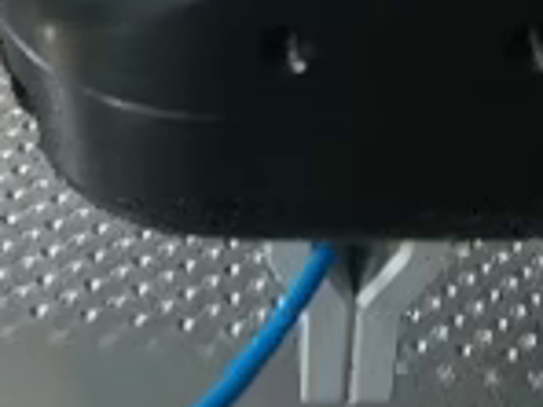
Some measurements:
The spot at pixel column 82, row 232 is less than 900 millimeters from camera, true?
yes
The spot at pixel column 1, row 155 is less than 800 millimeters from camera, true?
yes
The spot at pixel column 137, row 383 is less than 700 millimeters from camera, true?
yes
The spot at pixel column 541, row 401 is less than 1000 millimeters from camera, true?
yes
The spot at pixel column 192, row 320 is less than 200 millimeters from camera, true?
no
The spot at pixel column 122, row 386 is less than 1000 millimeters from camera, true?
yes
